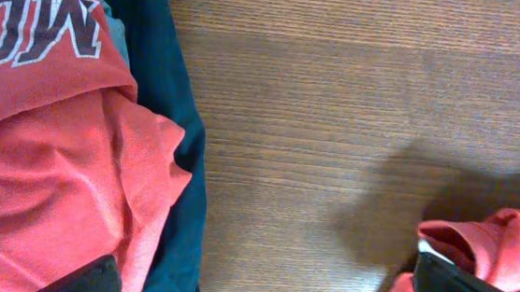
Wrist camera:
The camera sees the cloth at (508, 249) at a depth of 0.18 m.
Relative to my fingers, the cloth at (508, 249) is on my right.
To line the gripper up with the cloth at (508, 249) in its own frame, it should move 0.14 m to the right and 0.05 m down.
